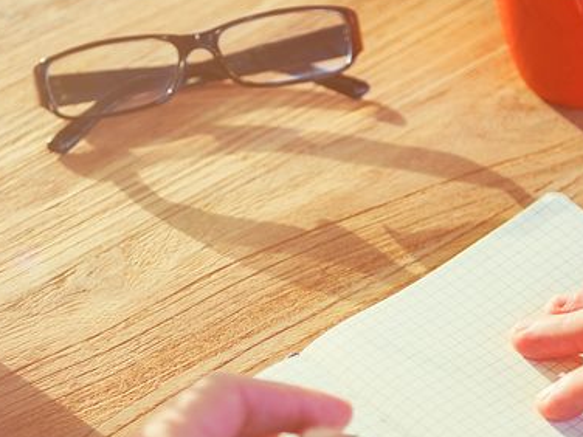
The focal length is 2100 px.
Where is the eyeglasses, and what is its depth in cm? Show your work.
Location: (174, 64)
Edges: (37, 92), (360, 36)
Apparent size = √((360 - 37)² + (92 - 36)²) = 328 px
Actual size ≈ 14.3 cm
Distance = focal length × actual size / apparent size = 2100 × 14.3 / 328 = 91.6 cm
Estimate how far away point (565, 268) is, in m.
0.814
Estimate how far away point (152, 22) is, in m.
0.938
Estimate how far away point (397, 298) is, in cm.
80.5
